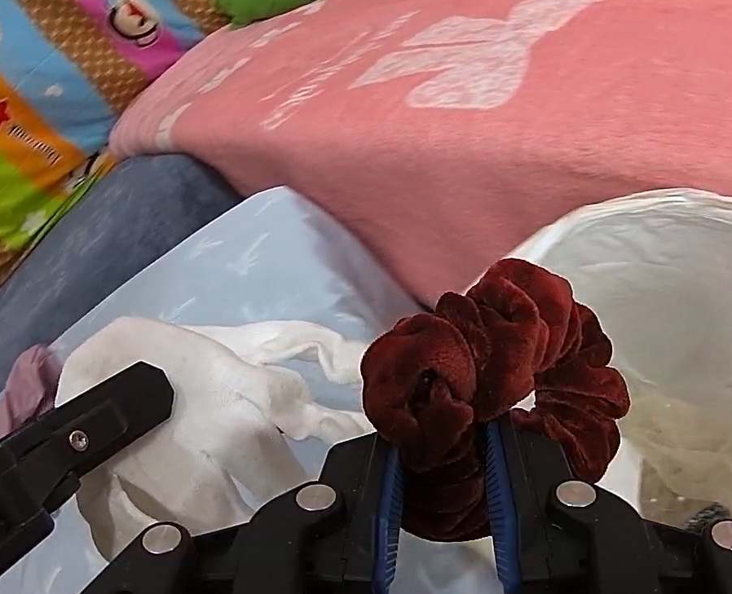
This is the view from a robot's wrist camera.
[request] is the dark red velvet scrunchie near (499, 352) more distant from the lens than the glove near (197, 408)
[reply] no
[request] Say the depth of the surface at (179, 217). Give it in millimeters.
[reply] 816 mm
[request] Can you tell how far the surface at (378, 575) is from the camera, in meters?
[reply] 0.067 m
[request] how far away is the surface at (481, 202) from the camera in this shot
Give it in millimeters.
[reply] 394 mm
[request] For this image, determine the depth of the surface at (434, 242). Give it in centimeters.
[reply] 47.6 cm
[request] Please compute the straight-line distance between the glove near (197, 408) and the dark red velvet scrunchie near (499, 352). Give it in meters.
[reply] 0.090 m
